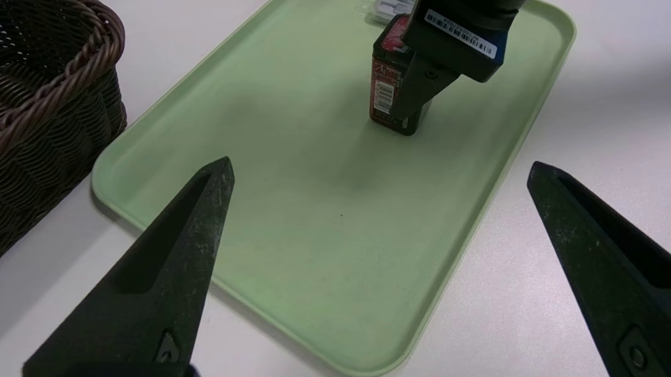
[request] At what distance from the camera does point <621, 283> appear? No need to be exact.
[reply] around 0.08 m
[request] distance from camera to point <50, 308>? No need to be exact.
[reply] around 0.27 m
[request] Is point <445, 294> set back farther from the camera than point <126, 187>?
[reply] nope
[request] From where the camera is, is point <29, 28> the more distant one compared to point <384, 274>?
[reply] yep
